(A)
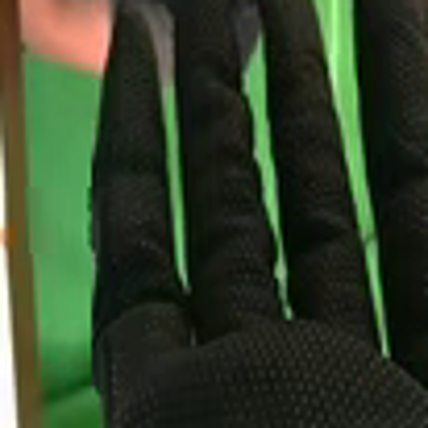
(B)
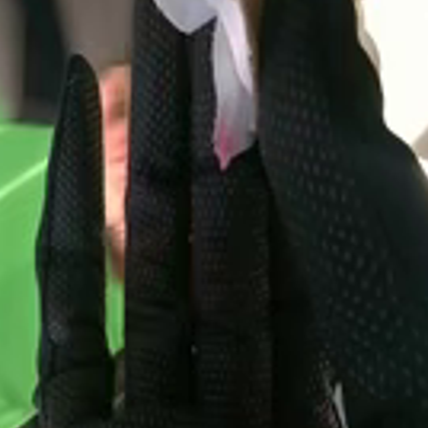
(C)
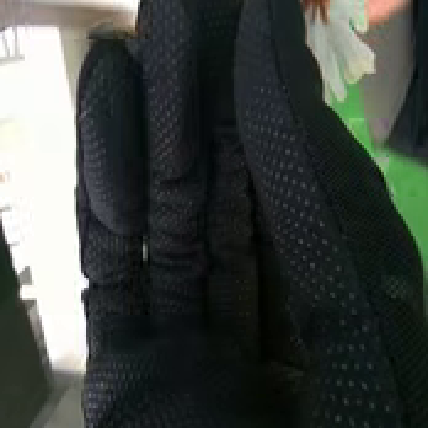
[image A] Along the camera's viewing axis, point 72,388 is 162 centimeters out.
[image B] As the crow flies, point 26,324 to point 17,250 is 16 centimeters.
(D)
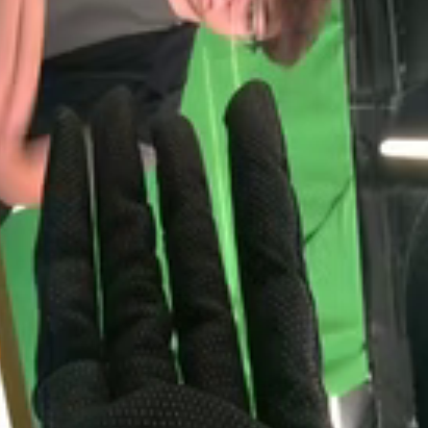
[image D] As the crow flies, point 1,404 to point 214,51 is 108 centimeters.
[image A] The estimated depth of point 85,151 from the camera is 145 centimeters.
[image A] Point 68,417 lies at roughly 162 centimeters from the camera.
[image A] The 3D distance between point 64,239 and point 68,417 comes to 33 centimeters.
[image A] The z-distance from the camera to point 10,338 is 47 centimeters.
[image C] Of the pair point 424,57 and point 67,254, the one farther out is point 67,254.
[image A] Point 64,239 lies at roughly 151 centimeters from the camera.
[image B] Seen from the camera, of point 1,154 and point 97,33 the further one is point 1,154.
